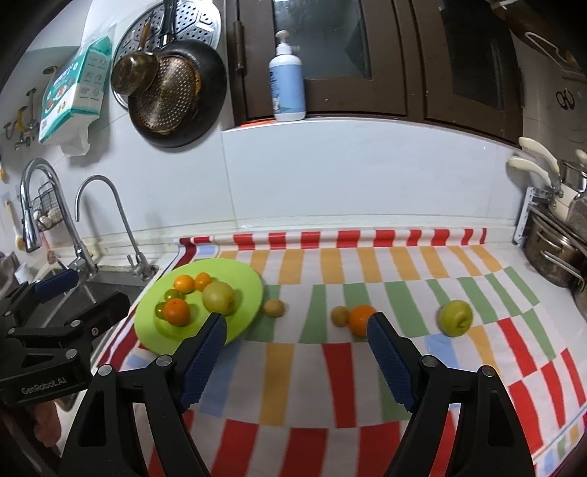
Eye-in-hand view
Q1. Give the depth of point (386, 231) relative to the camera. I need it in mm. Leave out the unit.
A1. 423

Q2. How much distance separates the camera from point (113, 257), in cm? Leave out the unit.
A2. 51.2

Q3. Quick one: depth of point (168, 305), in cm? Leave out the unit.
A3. 28.5

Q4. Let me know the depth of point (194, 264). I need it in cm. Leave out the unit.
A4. 40.8

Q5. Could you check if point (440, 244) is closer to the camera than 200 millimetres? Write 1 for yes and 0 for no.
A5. 0

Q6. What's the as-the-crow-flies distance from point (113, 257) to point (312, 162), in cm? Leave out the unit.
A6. 61.3

